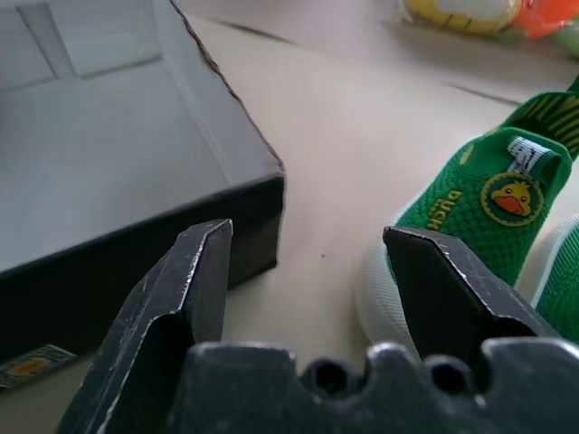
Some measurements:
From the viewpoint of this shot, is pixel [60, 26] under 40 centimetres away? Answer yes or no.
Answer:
yes
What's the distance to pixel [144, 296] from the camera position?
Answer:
about 6.5 centimetres
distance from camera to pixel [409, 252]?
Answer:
about 9.0 centimetres
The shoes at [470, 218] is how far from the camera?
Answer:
about 14.0 centimetres
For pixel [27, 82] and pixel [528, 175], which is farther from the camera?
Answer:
pixel [27, 82]
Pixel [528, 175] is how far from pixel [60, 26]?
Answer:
about 29.4 centimetres
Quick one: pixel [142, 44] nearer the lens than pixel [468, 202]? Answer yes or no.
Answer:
no
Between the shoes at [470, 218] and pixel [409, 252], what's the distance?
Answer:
about 6.6 centimetres
